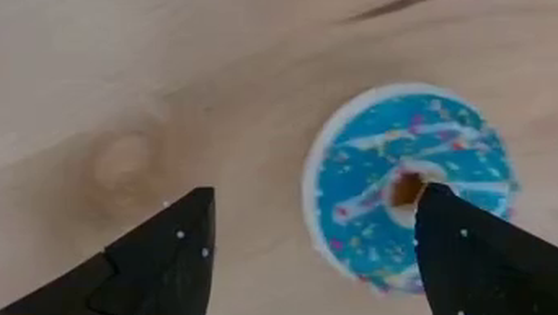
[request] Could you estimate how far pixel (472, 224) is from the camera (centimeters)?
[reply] 8.8 centimeters
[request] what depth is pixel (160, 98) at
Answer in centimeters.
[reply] 12.6 centimeters
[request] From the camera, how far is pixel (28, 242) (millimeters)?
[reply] 127 millimeters
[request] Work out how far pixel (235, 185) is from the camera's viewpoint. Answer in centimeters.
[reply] 13.3 centimeters
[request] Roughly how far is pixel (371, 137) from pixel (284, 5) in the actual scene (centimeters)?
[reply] 3.8 centimeters
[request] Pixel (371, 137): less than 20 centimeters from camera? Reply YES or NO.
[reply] YES
